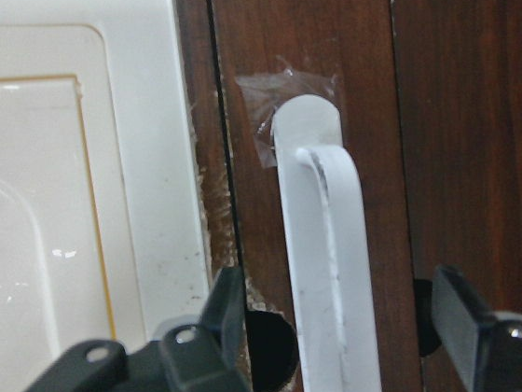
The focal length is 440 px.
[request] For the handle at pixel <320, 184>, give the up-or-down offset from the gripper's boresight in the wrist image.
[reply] 3 centimeters up
